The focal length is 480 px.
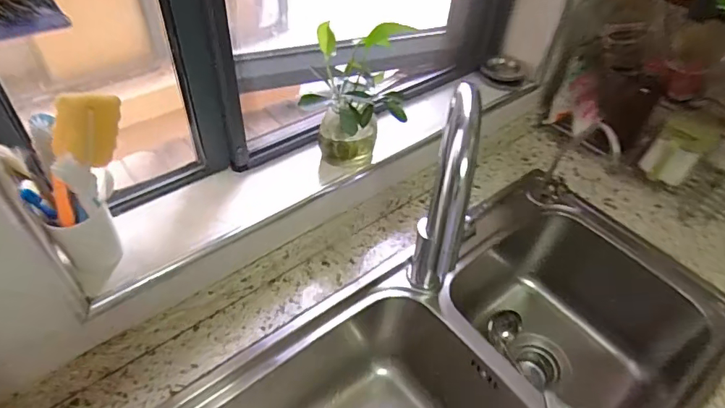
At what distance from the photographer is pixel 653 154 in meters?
0.811

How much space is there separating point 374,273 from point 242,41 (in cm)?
42.7

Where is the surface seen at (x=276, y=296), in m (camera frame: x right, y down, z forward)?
(-0.119, 0.128, 0.669)

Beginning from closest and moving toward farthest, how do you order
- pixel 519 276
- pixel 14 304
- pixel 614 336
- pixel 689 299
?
pixel 14 304, pixel 689 299, pixel 614 336, pixel 519 276

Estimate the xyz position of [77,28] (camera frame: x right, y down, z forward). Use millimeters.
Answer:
(-1213, -747, 2056)

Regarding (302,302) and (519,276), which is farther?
(519,276)

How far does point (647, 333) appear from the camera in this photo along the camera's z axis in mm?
778

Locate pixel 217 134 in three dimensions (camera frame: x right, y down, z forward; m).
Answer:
(-0.192, -0.091, 0.638)

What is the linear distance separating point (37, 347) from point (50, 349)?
0.015 metres

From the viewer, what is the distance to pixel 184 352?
601 millimetres

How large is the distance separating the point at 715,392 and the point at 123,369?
73.3 centimetres

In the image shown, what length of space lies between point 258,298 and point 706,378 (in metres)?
0.591

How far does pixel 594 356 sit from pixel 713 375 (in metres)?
0.227

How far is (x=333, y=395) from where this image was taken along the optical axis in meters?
0.754

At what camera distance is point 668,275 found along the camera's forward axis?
2.415 feet

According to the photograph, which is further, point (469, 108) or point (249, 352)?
point (249, 352)

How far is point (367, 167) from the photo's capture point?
0.712 meters

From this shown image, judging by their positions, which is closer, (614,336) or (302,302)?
(302,302)

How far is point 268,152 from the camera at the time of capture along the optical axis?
0.701 m

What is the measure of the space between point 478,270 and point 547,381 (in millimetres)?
228

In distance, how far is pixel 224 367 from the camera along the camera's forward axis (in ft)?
1.959

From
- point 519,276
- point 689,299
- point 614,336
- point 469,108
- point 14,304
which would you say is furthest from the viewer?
point 519,276

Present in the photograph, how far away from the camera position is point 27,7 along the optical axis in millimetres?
334
